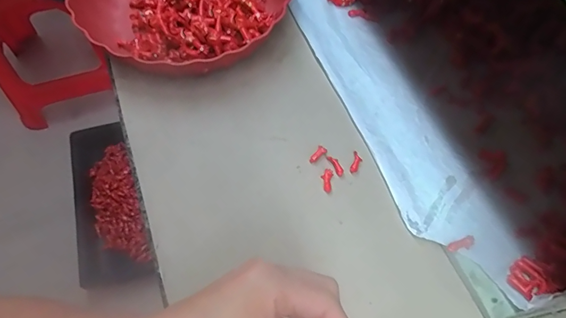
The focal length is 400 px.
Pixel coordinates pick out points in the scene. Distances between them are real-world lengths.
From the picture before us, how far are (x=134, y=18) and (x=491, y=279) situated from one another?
450mm

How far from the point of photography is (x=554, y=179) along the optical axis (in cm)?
37.4

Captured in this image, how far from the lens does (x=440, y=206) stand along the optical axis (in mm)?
367

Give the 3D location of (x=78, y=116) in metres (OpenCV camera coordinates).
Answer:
(-0.635, -0.132, 1.232)

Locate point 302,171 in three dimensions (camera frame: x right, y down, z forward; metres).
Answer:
(0.019, 0.012, 0.394)

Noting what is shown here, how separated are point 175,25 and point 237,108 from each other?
0.11m

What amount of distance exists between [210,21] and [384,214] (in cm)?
26.5

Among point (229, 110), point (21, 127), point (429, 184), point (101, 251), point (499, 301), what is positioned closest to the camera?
point (499, 301)

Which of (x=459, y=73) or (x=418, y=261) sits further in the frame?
(x=459, y=73)

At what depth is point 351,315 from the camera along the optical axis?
0.33m

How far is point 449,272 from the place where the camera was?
353 millimetres

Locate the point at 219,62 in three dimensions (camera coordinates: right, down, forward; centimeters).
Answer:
(-6.5, -9.9, 40.6)

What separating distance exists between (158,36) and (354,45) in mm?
213

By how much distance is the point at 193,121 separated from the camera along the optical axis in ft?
1.33

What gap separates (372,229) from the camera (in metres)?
0.37

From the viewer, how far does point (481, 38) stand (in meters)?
0.44

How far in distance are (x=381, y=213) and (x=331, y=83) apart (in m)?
0.15

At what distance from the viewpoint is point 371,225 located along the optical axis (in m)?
0.37

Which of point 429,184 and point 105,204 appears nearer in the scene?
point 429,184

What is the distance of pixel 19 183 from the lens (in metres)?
1.32

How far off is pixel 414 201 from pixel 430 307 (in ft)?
0.30

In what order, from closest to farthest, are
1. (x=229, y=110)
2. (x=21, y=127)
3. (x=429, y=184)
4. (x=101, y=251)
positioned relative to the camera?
(x=429, y=184) < (x=229, y=110) < (x=101, y=251) < (x=21, y=127)

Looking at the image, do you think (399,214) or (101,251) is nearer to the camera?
(399,214)
